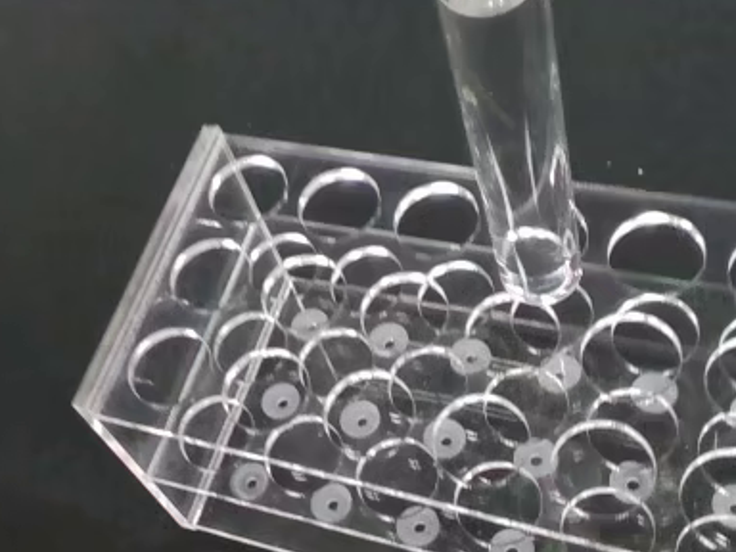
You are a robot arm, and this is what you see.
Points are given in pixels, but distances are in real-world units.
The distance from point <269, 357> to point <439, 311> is 5.0 centimetres.
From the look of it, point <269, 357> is 33.1 centimetres from the camera.
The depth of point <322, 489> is 30.9 centimetres.
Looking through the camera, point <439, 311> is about 33.2 centimetres away.
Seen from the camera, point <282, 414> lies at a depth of 32.2 centimetres.
